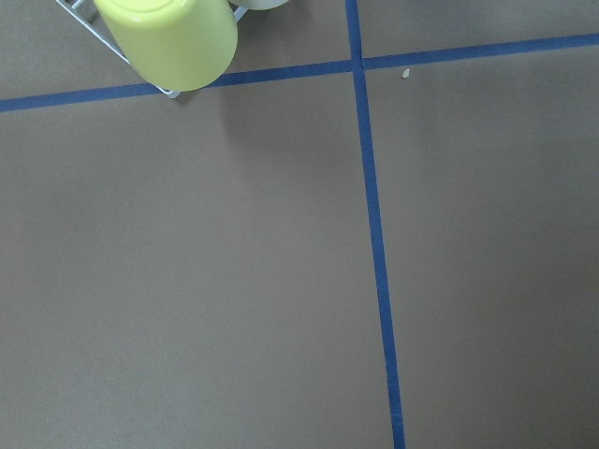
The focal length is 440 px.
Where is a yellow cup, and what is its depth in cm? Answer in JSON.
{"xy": [180, 42], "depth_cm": 22.9}
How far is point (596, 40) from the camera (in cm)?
36.6
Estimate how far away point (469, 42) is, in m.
0.365
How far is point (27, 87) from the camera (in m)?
0.363
